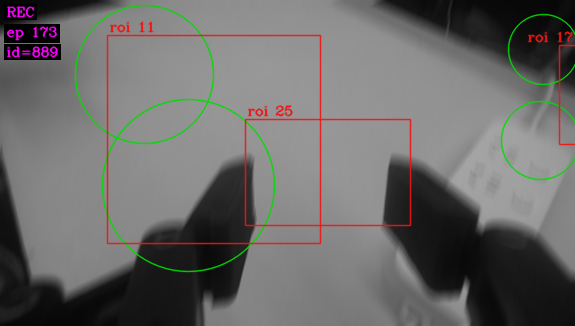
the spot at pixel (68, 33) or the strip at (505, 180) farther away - The spot at pixel (68, 33)
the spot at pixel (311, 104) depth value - 13.4 inches
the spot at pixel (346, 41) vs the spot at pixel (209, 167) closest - The spot at pixel (209, 167)
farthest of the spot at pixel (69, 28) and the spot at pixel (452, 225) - The spot at pixel (69, 28)
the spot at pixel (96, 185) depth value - 10.4 inches
